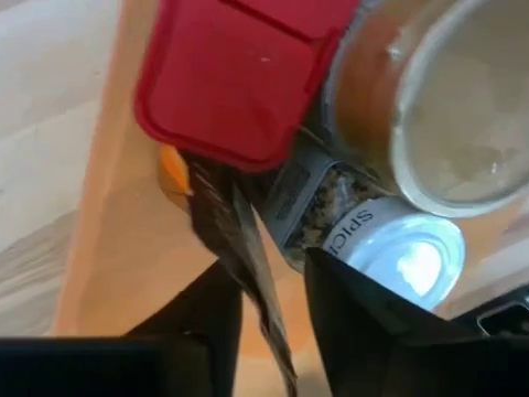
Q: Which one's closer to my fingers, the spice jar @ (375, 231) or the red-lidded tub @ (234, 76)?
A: The spice jar.
